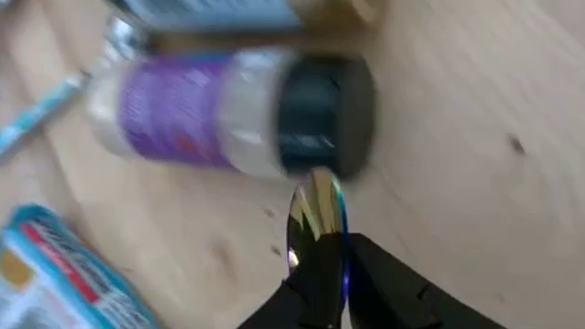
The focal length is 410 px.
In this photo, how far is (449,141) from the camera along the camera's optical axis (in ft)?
0.468

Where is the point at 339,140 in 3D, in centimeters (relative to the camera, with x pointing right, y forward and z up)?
(1.5, 12.5, 0.7)

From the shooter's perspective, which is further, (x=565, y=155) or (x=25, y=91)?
(x=25, y=91)

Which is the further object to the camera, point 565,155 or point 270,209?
point 270,209

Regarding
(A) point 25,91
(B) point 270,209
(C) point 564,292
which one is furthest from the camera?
(A) point 25,91

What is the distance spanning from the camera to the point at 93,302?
0.194 meters

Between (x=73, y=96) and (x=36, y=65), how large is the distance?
0.045 metres

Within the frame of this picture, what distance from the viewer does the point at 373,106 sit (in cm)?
15.2

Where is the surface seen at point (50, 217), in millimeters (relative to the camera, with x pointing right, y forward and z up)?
(-135, 227, -30)

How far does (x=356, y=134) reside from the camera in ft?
0.455

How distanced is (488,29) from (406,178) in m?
0.059

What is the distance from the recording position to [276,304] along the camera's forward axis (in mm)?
66

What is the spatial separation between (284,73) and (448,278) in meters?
0.090

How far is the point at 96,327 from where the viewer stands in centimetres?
18.7

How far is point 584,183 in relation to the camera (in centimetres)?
12.2

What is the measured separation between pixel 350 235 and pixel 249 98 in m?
0.057

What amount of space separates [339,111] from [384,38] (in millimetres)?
52

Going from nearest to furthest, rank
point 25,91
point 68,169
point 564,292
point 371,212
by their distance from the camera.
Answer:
1. point 564,292
2. point 371,212
3. point 68,169
4. point 25,91

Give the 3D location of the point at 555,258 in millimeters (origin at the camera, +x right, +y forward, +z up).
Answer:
(83, 124, -30)

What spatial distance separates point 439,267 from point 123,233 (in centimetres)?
16.0

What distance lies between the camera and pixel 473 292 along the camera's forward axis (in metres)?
0.134

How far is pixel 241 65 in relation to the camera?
13.8 cm

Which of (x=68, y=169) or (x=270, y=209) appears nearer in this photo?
(x=270, y=209)
